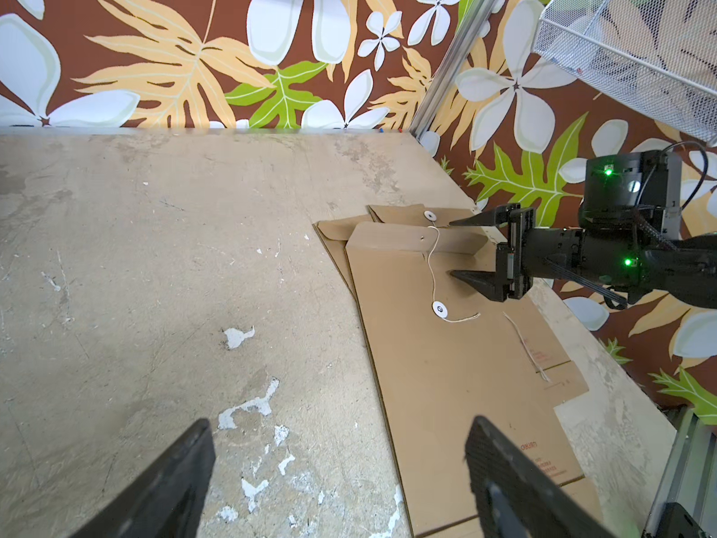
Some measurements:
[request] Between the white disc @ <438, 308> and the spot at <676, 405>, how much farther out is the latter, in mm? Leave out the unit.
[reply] 105
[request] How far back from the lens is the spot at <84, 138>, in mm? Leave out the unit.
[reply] 371
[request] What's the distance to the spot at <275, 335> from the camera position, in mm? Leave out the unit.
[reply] 322
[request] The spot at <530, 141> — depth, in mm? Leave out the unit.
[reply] 618
